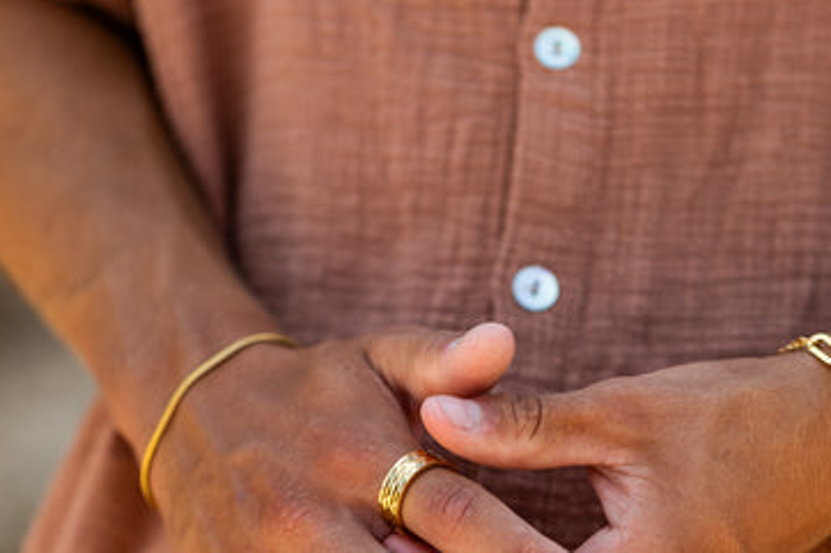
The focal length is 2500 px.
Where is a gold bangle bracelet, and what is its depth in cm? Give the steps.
Location: (184, 391)
Endpoints: (138, 483), (262, 331)
Apparent span = sqrt((262 - 138)^2 + (483 - 331)^2) = 196 px
Actual span ≈ 6.5 cm
Distance from the camera = focal length * actual span / apparent span = 2500 * 6.5 / 196 = 82.9 cm
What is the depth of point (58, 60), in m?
0.924
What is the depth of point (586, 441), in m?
0.750
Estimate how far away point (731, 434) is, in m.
0.754
